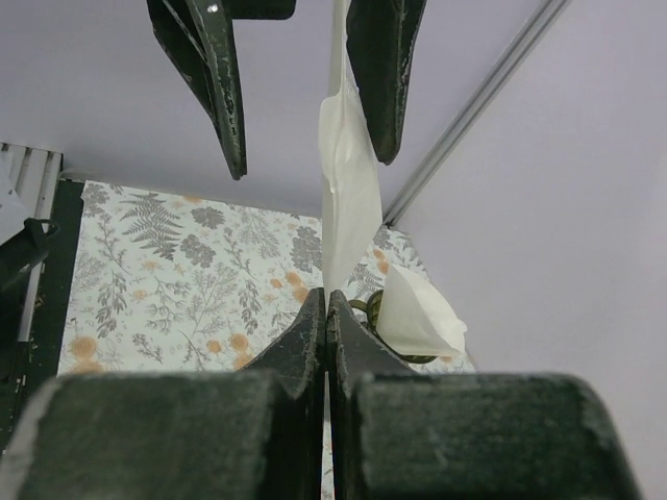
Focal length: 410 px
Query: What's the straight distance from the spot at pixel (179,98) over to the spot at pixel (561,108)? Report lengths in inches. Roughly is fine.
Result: 26 inches.
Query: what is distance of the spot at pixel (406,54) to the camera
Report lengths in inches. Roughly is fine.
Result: 6 inches.
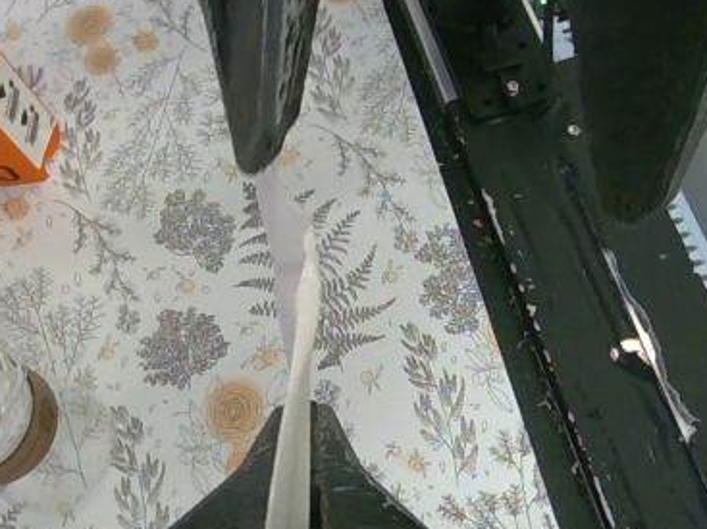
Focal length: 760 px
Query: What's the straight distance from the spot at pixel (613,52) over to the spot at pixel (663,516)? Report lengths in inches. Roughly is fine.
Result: 15 inches.
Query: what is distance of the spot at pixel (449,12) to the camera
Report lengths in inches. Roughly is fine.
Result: 23 inches.
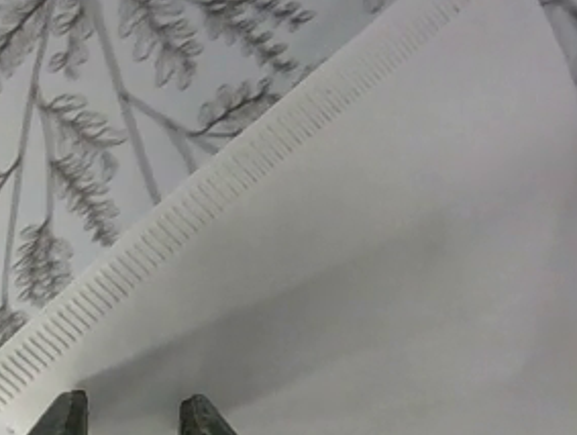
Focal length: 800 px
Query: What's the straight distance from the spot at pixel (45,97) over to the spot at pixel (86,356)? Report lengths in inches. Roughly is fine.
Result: 2 inches.
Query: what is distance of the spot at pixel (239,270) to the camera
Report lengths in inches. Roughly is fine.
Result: 6 inches.
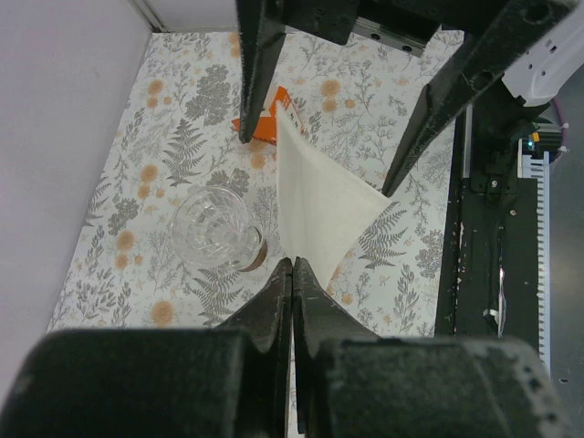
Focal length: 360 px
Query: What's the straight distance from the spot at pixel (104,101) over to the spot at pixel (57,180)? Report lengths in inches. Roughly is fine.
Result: 8 inches.
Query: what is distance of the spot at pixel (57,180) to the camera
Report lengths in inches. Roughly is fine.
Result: 27 inches.
